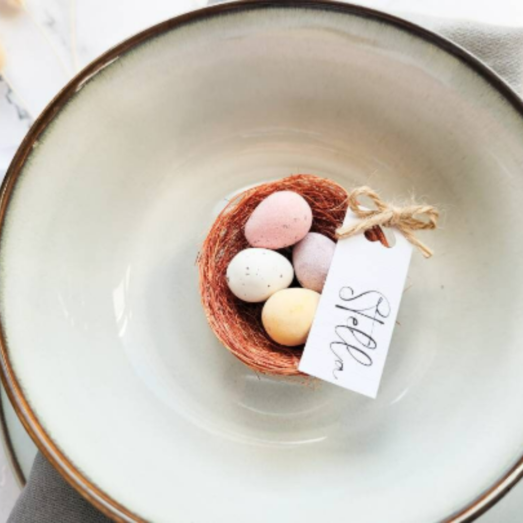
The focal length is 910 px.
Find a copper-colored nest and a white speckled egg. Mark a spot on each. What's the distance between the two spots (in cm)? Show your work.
Copper-colored nest: at (229, 243), depth ≈ 38.4 cm
White speckled egg: at (258, 274), depth ≈ 35.8 cm
Offset across the image ≈ 1.7 cm
Depth offset = 38.4 − 35.8 = 2.6 cm
Straight-line distance = √(offset across the image² + depth offset²) = √(1.7² + 2.6²) = 3.1 cm
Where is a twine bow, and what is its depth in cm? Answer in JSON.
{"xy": [391, 218], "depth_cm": 35.2}
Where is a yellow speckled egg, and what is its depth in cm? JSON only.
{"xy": [289, 315], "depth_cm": 35.3}
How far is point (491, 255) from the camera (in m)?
0.384
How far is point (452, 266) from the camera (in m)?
0.394
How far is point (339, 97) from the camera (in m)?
0.392
